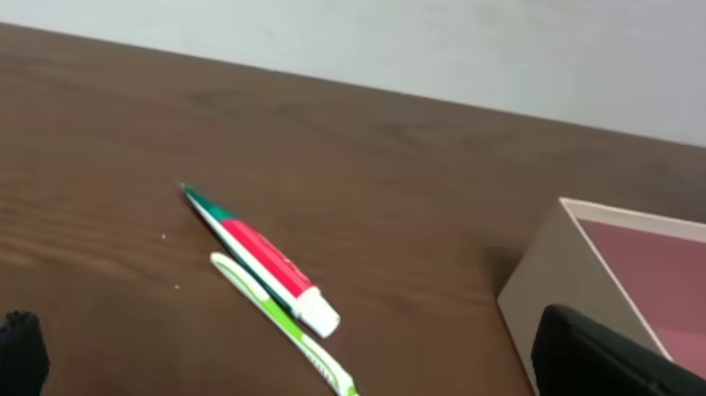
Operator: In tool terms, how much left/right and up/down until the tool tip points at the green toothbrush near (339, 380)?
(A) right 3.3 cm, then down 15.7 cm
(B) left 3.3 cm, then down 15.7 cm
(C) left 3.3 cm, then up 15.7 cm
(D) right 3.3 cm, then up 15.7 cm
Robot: A
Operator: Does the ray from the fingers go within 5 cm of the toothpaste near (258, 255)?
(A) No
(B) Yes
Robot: A
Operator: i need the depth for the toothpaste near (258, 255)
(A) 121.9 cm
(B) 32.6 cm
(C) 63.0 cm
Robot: B
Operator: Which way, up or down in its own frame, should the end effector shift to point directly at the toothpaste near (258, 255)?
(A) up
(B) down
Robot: B
